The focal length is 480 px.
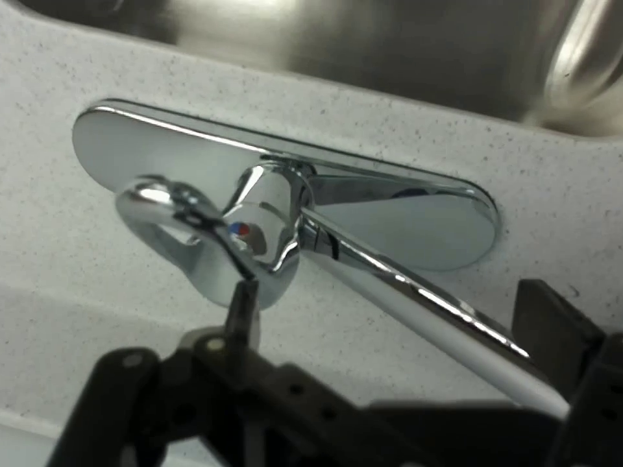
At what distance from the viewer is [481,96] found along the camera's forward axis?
36.9cm

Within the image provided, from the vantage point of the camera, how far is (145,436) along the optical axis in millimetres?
105

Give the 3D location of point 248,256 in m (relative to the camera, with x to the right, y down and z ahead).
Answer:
(-0.026, 0.009, 0.190)

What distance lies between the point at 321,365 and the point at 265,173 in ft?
0.544

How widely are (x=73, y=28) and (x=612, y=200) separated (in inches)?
12.03

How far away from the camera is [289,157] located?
0.872ft

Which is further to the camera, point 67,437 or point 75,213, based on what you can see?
point 75,213

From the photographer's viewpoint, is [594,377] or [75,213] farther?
[75,213]

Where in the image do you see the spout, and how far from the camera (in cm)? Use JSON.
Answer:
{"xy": [419, 296], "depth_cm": 21.3}

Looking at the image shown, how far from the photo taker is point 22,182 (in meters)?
0.310

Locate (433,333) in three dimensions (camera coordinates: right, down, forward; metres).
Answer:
(0.053, 0.044, 0.209)

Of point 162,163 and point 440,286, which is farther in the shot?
point 440,286

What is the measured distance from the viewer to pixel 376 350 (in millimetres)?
345

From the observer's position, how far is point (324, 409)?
0.087m

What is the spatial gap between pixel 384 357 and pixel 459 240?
0.113 m

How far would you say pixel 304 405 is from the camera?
0.285 ft

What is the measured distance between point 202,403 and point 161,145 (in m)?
0.191

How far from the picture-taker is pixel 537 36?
13.98 inches
